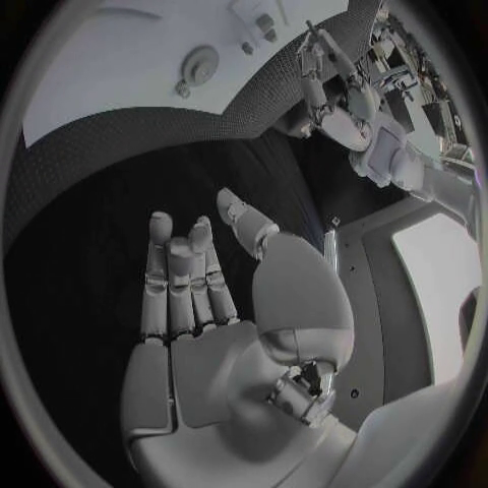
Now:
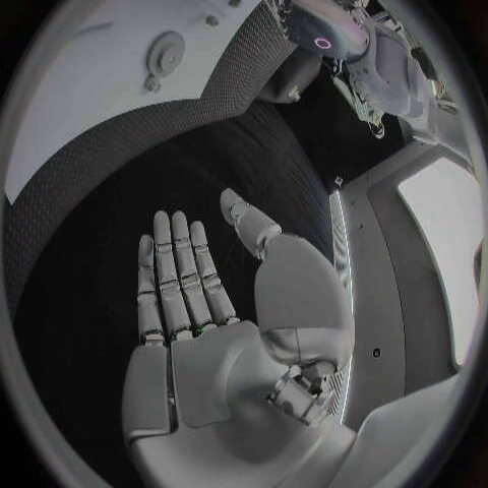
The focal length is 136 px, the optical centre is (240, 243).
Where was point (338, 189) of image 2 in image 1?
[334, 229]
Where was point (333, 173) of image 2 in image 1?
[332, 213]
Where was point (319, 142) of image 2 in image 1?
[323, 181]
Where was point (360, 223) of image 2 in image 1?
[352, 265]
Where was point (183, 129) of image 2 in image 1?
[200, 138]
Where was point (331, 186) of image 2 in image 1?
[328, 225]
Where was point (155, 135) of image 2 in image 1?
[174, 136]
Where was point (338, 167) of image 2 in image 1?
[336, 208]
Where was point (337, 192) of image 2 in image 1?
[333, 232]
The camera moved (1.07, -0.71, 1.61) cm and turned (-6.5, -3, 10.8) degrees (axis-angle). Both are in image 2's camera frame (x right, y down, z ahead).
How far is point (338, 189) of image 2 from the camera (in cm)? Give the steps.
Match in image 1: (334, 229)
Lens distortion: too large to triangulate
Depth ≈ 255.7 cm
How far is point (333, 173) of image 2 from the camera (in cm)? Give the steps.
Match in image 1: (332, 213)
Lens distortion: too large to triangulate
Depth ≈ 239.1 cm
